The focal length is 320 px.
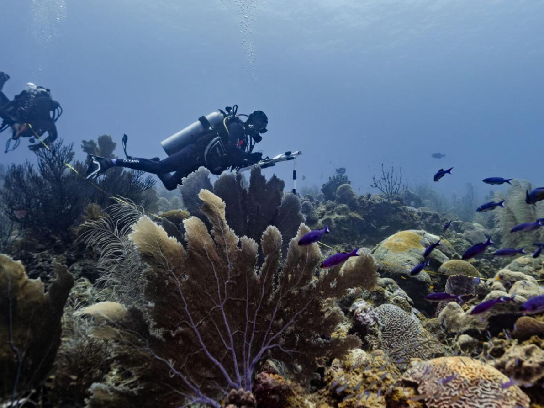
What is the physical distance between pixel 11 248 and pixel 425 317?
755 centimetres

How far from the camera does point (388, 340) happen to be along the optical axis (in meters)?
3.88

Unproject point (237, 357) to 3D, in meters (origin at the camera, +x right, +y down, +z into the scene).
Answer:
(-0.29, 1.41, 3.07)

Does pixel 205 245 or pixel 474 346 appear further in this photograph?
pixel 474 346

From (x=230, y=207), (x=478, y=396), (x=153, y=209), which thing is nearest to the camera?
(x=478, y=396)

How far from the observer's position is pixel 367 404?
2503mm

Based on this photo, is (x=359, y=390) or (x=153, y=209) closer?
(x=359, y=390)

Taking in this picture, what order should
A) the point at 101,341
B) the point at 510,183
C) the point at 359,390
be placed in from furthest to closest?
the point at 510,183, the point at 101,341, the point at 359,390

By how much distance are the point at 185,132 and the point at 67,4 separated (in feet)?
181

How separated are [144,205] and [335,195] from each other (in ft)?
27.7

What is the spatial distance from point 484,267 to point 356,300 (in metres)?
3.89

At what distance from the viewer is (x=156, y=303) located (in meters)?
2.90

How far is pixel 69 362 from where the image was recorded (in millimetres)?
3249

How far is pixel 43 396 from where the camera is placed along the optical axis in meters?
3.21

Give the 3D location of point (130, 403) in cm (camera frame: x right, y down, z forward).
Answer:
(-108, 154, 268)

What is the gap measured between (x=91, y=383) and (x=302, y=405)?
80.3 inches

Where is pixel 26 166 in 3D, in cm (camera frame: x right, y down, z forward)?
(-629, -102, 865)

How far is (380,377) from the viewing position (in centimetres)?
277

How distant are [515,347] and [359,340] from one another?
4.54ft

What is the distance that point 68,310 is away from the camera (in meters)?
4.42

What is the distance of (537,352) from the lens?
100 inches

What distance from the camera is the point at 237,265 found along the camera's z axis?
119 inches

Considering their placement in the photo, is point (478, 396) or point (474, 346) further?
point (474, 346)
